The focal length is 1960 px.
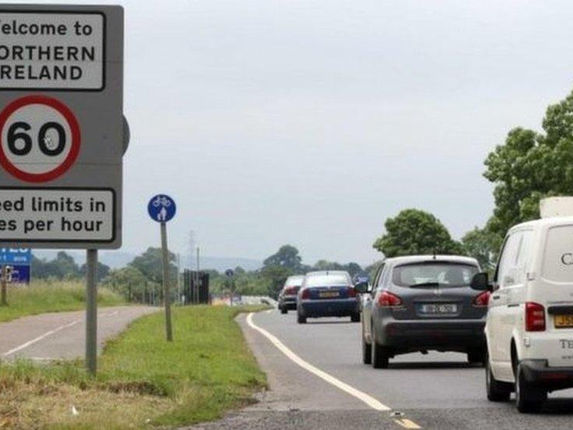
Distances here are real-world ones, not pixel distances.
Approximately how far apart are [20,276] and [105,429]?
5961 cm

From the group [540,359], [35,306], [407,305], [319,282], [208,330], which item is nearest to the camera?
[540,359]

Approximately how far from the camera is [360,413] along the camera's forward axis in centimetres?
1807

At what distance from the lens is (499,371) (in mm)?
19313

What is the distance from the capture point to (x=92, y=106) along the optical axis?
20.1 metres

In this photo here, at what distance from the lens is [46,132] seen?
787 inches

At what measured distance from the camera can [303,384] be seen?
23812mm

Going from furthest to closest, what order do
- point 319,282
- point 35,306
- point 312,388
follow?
point 35,306
point 319,282
point 312,388

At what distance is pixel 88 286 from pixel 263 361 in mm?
10733

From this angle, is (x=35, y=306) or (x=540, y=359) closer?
(x=540, y=359)

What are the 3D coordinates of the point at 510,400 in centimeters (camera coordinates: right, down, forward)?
(231, 191, 2009)

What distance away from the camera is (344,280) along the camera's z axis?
2192 inches

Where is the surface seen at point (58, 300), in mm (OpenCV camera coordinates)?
(-8413, 3146, 72269)

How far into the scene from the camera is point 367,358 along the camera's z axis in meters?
29.5

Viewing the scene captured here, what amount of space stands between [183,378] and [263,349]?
13009mm

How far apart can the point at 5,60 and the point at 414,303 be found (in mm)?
9719

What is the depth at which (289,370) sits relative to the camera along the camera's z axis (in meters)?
27.4

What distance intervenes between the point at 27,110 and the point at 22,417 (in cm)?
463

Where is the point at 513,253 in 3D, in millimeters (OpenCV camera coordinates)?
(2222, 375, 19076)

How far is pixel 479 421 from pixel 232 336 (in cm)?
2474

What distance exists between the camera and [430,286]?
28.1 m

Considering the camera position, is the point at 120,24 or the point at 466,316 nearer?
the point at 120,24

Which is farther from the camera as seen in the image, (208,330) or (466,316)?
(208,330)
